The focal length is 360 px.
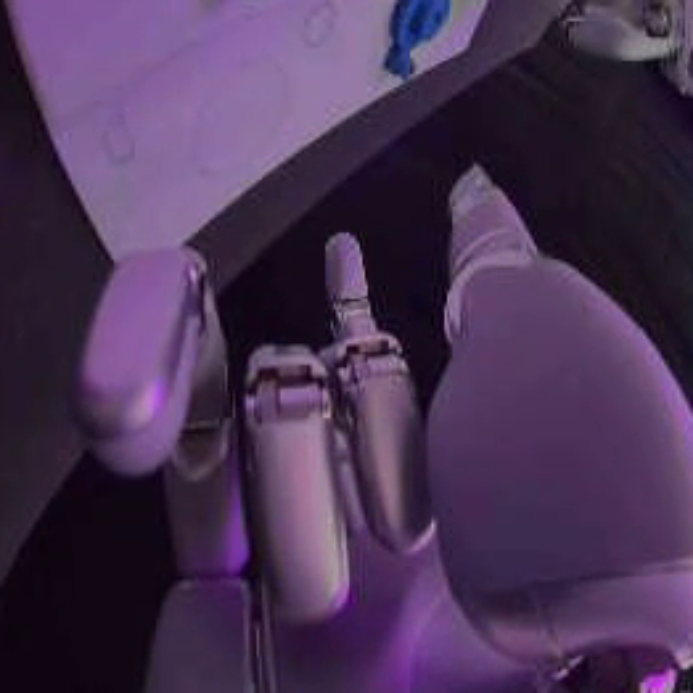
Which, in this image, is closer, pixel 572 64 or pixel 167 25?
pixel 167 25

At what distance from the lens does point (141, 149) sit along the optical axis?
0.466 feet

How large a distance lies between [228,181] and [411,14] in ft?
0.504

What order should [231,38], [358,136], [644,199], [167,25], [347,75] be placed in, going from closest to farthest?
[167,25], [231,38], [347,75], [358,136], [644,199]

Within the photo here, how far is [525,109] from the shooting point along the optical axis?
1.057 meters

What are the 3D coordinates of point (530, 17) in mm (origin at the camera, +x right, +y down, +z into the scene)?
(269, -427, 414)

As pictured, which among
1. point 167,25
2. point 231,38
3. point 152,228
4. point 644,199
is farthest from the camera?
point 644,199

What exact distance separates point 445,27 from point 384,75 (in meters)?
0.084

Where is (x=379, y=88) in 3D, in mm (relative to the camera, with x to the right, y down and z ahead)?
(21, -176, 272)

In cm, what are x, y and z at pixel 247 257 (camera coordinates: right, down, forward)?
(-8.7, -5.9, 30.2)

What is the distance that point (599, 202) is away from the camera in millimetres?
998

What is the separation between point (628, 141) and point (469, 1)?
5.064 ft

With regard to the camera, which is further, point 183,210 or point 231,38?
point 183,210

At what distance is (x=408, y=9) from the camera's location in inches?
7.72

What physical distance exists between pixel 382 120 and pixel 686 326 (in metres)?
1.357

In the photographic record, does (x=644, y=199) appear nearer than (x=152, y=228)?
No

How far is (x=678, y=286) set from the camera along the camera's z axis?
95.9cm

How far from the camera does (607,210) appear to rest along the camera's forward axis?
3.267 ft

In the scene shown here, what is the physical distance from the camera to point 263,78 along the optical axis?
17.2 centimetres

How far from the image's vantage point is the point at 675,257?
3.292ft

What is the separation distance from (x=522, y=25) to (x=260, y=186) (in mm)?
486

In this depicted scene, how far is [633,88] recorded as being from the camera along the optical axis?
4.403ft

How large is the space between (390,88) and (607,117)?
1577 mm
